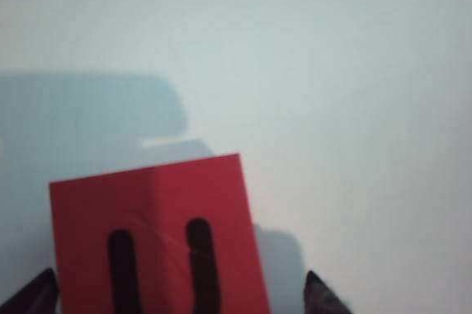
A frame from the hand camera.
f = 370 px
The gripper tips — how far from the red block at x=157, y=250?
10 mm
